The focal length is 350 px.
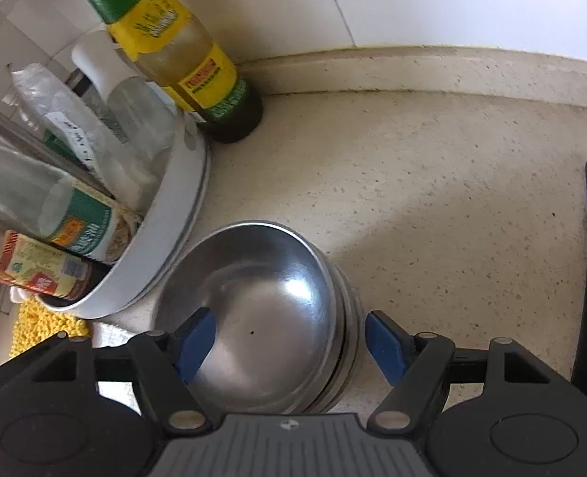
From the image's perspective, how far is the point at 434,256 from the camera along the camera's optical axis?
22.8 centimetres

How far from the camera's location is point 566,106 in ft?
0.708

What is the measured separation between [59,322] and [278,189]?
313mm

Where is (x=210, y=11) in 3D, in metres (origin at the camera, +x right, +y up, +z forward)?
(-0.079, 0.217, 0.279)

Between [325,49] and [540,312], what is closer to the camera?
[540,312]

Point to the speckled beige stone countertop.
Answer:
(450, 200)

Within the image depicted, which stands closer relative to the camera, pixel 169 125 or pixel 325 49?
pixel 325 49

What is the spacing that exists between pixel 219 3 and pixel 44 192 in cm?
22.6

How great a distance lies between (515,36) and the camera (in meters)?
0.199

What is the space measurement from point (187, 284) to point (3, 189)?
0.576 feet

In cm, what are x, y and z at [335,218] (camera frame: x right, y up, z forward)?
(3.3, 1.6, 27.3)

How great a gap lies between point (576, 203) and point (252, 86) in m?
0.329

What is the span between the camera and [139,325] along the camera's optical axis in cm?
31.5

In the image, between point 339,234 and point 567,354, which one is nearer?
point 567,354

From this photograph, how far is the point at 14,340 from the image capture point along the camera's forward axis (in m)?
0.404

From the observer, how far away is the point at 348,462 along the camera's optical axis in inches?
1.86

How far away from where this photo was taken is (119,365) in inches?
3.18

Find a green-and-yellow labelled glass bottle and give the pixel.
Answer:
[174, 40]

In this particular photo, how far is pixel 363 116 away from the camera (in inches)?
11.81
